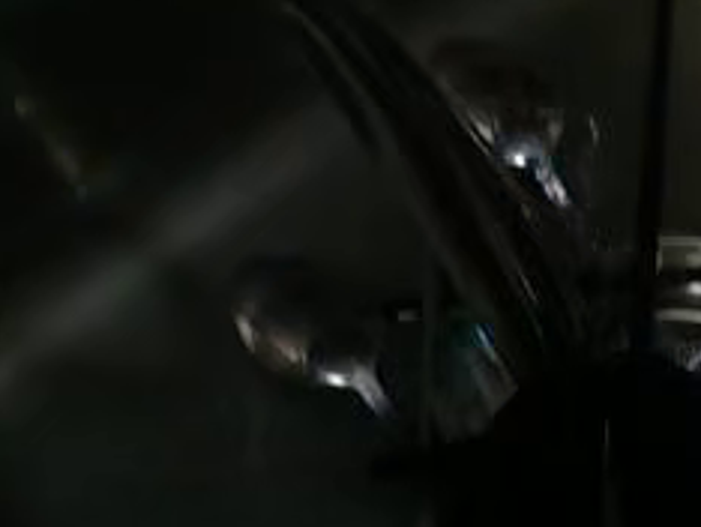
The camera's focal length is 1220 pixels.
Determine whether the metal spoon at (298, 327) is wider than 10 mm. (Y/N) Y
